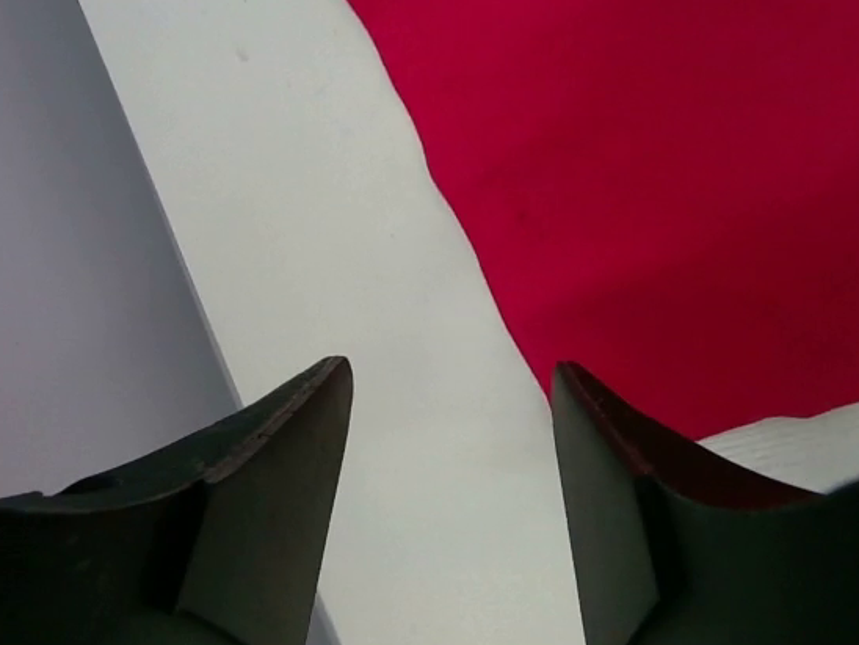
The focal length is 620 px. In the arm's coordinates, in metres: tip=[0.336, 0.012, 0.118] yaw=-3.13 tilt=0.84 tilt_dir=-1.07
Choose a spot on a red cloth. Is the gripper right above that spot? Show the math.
Red cloth: pixel (701, 126)
Going straight down, the gripper lands at: (581, 307)
Offset right in the picture ~ 0.041 m
Offset up in the picture ~ 0.066 m
Picture right, in the arm's axes = (cos(yaw), sin(yaw)) = (cos(-3.13), sin(-3.13)) = (-1.000, -0.012)
Picture up, in the arm's axes = (-sin(yaw), cos(yaw)) = (0.012, -1.000)
Move = offset right * picture right + offset up * picture up = 0.041 * (-1.000, -0.012) + 0.066 * (0.012, -1.000) = (-0.040, -0.066) m
Target = tip + move = (0.336, 0.012) + (-0.040, -0.066) = (0.296, -0.054) m
Distance to move = sqrt((-0.040)**2 + (-0.066)**2) = 0.077 m
Lined up (within 0.02 m)? 0.077 >= 0.02, so no
